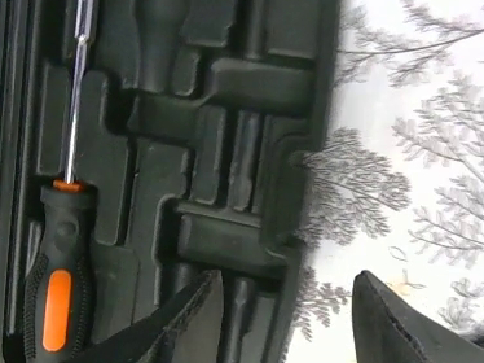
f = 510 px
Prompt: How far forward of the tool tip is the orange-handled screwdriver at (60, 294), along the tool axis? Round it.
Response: 4 centimetres

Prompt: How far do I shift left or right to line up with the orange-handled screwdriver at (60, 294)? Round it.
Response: left 11 centimetres

